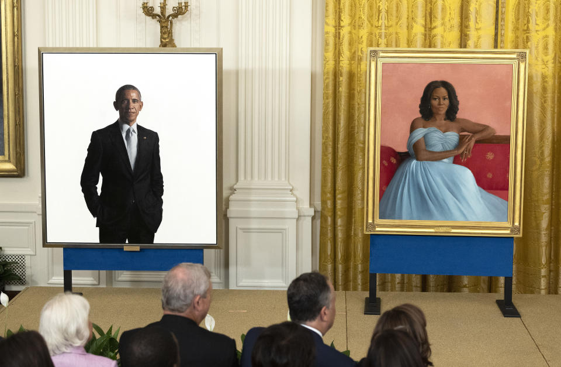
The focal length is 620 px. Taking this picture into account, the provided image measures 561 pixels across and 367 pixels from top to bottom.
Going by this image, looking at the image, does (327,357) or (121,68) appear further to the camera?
(121,68)

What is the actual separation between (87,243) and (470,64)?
141 inches

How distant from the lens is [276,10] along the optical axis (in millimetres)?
5949

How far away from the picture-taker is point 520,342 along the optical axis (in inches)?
182

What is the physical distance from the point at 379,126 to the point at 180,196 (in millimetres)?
1812

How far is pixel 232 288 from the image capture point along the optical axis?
6.11 m

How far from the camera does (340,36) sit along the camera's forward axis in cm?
600

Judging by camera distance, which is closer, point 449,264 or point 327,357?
point 327,357

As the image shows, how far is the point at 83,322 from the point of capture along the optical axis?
251 centimetres

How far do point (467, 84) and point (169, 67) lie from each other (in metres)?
2.50

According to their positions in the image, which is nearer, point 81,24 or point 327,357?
point 327,357

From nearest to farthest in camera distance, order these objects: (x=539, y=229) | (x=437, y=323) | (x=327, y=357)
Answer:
1. (x=327, y=357)
2. (x=437, y=323)
3. (x=539, y=229)

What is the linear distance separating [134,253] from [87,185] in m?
0.72

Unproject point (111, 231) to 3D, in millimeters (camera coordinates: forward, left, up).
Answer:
(5387, 1477, -418)

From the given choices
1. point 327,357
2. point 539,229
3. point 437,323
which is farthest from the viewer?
point 539,229

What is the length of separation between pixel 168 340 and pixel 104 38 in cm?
464

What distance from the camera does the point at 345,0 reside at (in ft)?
19.3

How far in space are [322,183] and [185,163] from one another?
1.45m

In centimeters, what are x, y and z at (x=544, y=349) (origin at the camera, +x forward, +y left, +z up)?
(448, -192, -121)

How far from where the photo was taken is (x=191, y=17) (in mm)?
6020

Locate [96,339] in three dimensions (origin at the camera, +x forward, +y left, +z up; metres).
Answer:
(3.34, 0.99, -0.84)

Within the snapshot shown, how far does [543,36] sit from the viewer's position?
582 cm

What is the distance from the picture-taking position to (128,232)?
17.7 feet
